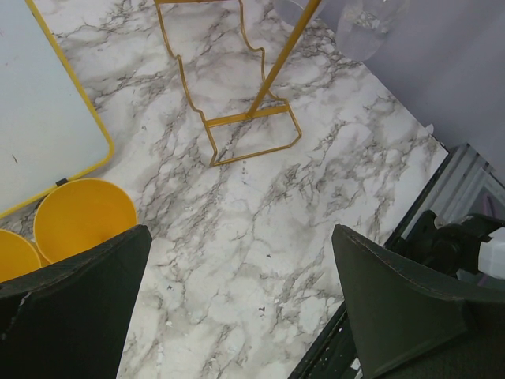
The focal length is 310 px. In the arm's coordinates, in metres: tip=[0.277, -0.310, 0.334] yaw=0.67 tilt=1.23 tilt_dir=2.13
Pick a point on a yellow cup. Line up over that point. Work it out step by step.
Yellow cup: at (84, 212)
Going straight down, the gripper lands at: (182, 279)
Gap right in the image ~ -0.115 m
Gap up in the image ~ 0.056 m
Image right, in the arm's axes = (cos(yaw), sin(yaw)) = (cos(0.67), sin(0.67)) = (0.784, 0.621)
Image up, in the arm's axes = (-sin(yaw), cos(yaw)) = (-0.621, 0.784)
Move = gap right * image right + gap up * image up = -0.115 * (0.784, 0.621) + 0.056 * (-0.621, 0.784) = (-0.125, -0.028) m
Target = tip + move = (0.277, -0.310) + (-0.125, -0.028) = (0.152, -0.338) m
Distance to move = sqrt((-0.125)**2 + (-0.028)**2) = 0.128 m
Lined up before the move (within 0.02 m)? 0.128 >= 0.02, so no
